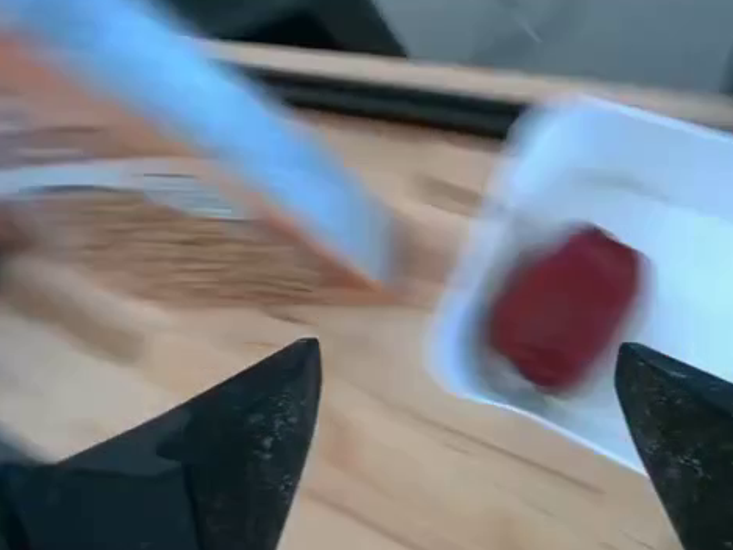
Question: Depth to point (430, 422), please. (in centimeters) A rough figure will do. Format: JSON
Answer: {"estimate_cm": 30}

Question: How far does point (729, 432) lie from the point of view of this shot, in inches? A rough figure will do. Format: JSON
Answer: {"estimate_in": 3}

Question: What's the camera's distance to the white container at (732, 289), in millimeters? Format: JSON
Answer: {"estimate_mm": 218}

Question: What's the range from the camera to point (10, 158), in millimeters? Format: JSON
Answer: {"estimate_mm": 211}

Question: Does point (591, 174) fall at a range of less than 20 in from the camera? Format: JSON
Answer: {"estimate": true}

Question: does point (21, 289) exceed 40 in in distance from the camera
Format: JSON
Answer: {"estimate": false}

